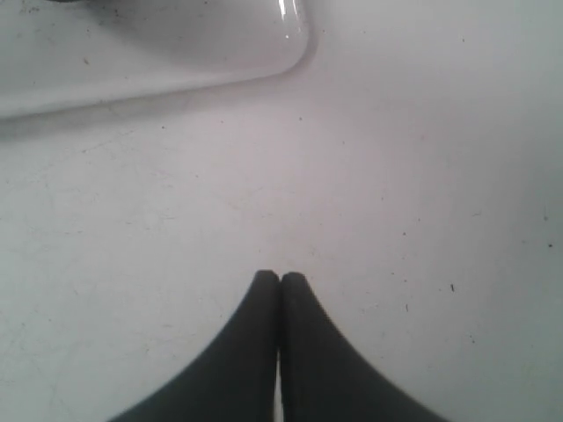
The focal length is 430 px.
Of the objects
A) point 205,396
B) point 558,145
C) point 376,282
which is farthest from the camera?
point 558,145

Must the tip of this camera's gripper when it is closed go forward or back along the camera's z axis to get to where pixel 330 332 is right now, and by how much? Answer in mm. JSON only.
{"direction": "back", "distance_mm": 33}

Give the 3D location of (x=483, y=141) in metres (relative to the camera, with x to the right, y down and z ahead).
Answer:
(0.146, -0.036, 0.313)

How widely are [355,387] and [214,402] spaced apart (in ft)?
0.073

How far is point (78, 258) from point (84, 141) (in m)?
0.079

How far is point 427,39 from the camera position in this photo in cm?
32.2

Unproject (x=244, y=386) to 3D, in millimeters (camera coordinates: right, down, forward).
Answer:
(-5, 30, 67)

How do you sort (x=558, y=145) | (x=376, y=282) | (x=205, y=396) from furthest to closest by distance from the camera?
(x=558, y=145), (x=376, y=282), (x=205, y=396)

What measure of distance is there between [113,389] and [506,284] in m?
0.268

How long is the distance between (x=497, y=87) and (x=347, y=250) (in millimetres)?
164

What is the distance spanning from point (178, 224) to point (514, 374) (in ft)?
0.806

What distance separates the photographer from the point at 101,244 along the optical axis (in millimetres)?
289

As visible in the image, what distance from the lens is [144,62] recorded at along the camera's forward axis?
0.307 meters

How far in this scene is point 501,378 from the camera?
11.43 inches

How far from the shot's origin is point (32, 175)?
293 millimetres

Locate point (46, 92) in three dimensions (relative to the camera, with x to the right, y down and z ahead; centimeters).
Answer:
(-16.0, -6.8, 29.9)

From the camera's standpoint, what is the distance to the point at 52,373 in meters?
0.276

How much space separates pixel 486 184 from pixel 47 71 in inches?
12.42

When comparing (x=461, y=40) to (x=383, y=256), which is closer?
(x=383, y=256)

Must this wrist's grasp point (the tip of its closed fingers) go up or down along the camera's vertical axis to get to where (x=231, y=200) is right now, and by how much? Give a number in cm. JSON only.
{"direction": "up", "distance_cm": 2.6}

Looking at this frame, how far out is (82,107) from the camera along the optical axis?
0.301m

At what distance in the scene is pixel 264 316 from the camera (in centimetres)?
9.2

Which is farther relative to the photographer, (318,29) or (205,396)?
(318,29)

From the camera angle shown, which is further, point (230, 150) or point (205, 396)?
point (230, 150)

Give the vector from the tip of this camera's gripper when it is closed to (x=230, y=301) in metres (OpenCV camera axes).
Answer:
(-0.032, 0.040, 0.168)

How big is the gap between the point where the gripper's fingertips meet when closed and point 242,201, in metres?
0.181

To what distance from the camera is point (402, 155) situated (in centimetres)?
30.9
